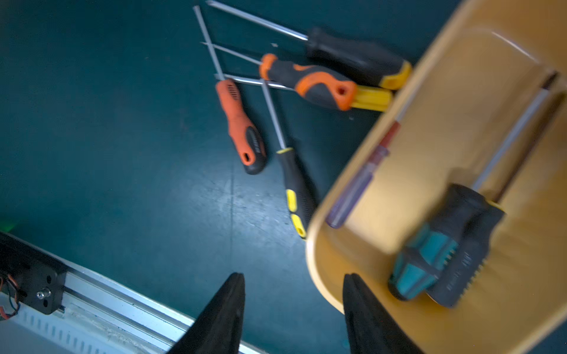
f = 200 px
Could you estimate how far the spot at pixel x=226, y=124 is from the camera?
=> Roughly 20.8 centimeters.
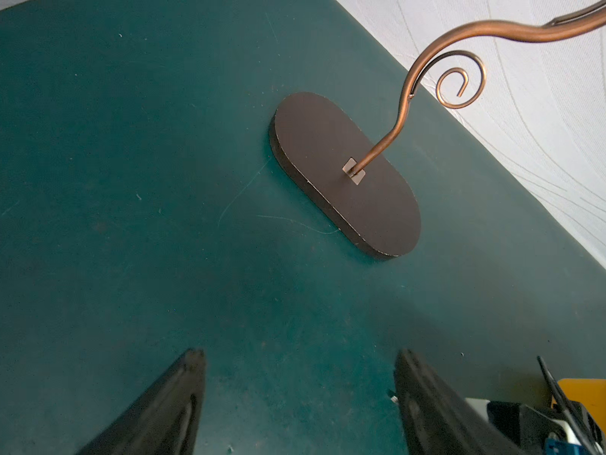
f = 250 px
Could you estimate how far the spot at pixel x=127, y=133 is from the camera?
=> Roughly 21.2 centimeters.
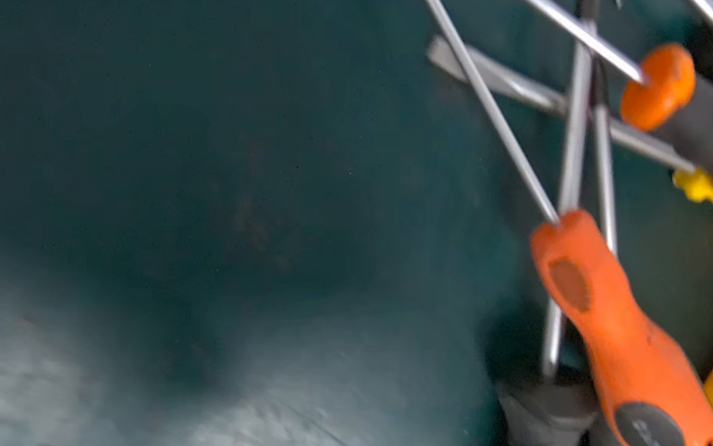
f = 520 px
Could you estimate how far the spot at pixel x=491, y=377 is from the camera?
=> Roughly 14.8 centimeters.
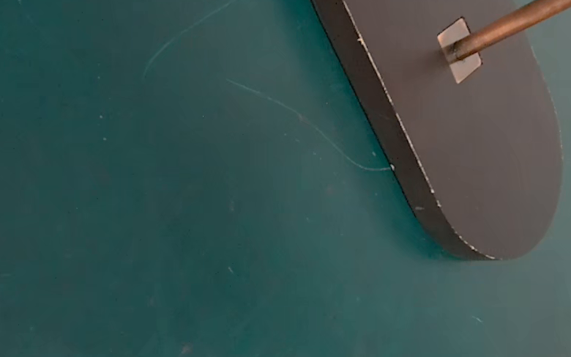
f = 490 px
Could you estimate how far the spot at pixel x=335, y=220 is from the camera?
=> Roughly 23.0 centimeters.
